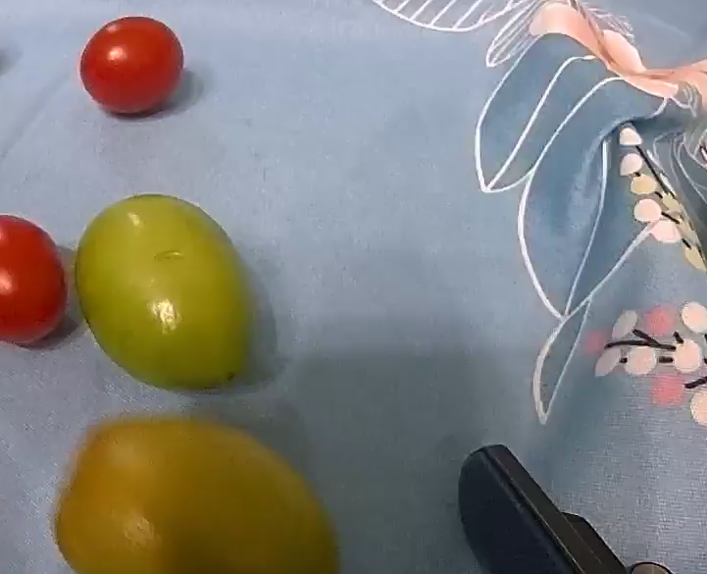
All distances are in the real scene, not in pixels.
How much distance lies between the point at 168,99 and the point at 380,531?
14.1 cm

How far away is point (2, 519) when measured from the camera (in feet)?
0.305

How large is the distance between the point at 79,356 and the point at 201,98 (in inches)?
3.85

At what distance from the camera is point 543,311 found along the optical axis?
0.151 meters

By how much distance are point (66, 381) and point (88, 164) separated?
70 mm

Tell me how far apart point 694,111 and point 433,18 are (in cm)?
10.5

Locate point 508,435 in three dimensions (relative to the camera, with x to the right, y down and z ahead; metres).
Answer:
(0.034, 0.031, 0.126)

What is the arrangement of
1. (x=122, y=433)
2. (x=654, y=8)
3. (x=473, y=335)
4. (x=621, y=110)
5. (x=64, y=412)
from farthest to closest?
(x=654, y=8) > (x=621, y=110) > (x=473, y=335) > (x=64, y=412) > (x=122, y=433)

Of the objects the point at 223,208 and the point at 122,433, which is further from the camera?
the point at 223,208

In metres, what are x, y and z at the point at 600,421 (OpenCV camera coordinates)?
(0.051, 0.026, 0.112)

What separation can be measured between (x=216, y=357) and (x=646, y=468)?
0.085 metres

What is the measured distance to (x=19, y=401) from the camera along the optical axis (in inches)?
4.29

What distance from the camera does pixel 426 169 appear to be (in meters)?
0.180

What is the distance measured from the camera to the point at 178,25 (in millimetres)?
200

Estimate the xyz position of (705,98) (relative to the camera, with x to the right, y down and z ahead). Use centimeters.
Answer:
(13.6, -6.6, 19.1)

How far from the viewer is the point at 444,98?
203 mm

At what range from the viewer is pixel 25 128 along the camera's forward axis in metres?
0.160

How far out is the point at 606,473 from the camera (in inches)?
4.15

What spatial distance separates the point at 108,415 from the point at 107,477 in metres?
0.035

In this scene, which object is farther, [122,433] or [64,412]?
[64,412]

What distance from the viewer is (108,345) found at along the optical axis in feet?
0.358

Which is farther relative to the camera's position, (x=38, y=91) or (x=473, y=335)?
(x=38, y=91)

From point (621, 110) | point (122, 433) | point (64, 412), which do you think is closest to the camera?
point (122, 433)
